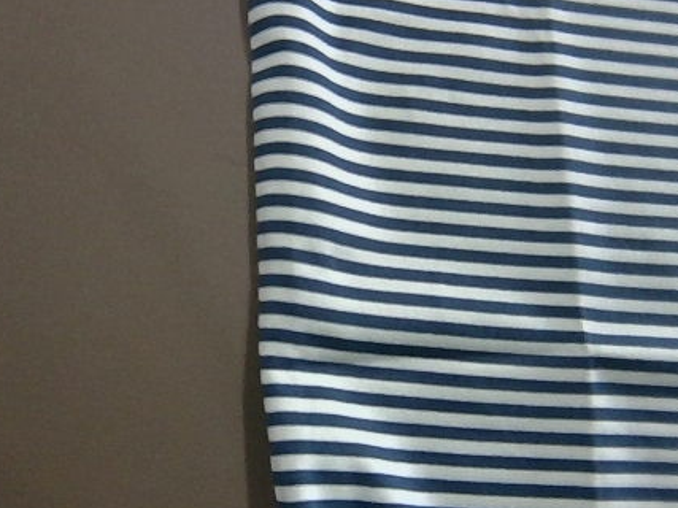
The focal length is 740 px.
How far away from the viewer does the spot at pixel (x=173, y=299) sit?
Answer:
about 176 millimetres
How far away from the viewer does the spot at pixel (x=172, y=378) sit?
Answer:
about 173 millimetres
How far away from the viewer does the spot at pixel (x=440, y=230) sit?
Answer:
about 192 millimetres
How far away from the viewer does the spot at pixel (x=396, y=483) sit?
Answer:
about 177 millimetres
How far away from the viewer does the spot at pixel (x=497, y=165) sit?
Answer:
about 198 millimetres
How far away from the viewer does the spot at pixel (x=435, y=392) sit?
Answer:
about 184 millimetres
